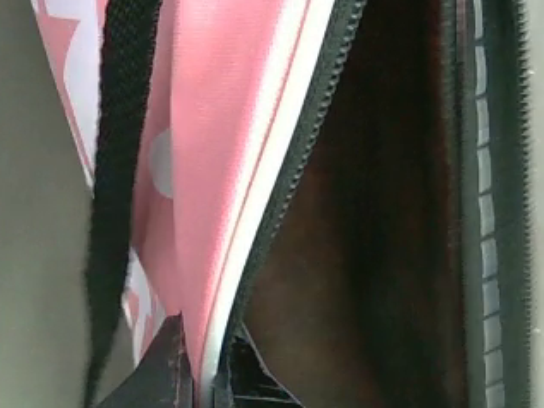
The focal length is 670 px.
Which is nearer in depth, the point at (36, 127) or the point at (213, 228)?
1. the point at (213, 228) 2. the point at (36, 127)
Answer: 1
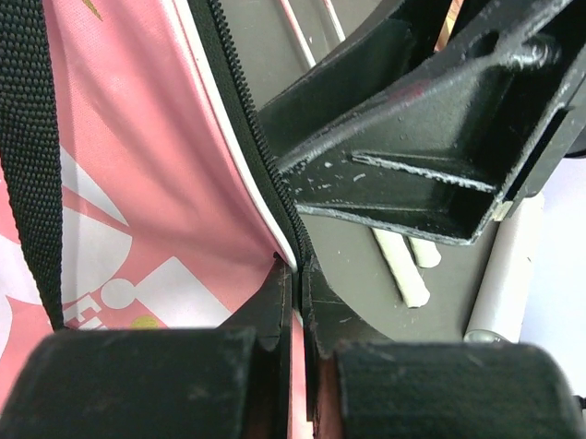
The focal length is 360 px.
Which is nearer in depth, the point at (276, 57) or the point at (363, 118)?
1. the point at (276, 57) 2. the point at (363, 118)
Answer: 2
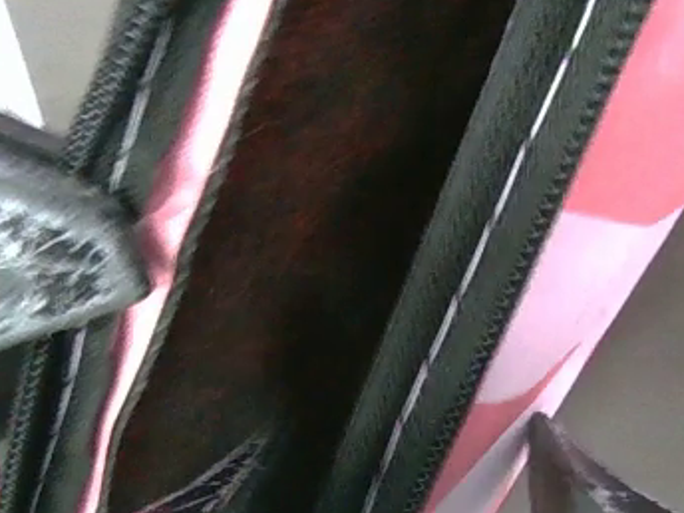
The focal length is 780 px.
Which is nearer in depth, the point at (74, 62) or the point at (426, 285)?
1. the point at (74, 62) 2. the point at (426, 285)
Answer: 2
